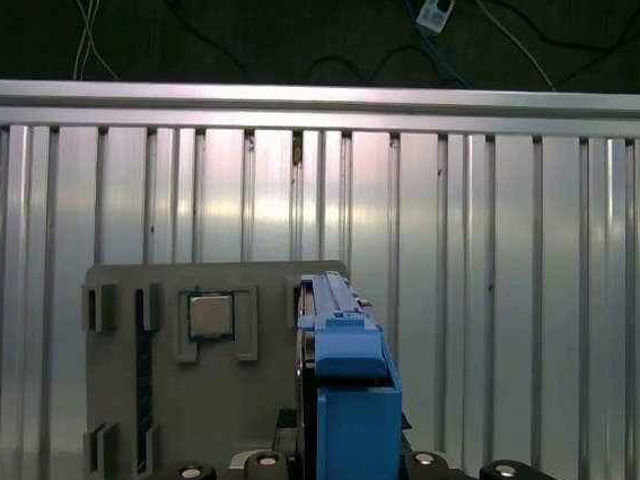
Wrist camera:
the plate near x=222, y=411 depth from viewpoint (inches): 13.6
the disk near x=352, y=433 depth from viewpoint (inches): 4.3
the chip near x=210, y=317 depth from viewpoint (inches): 13.5
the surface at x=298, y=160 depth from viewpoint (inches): 14.7
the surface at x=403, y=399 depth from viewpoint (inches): 14.2
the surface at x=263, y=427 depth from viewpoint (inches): 13.7
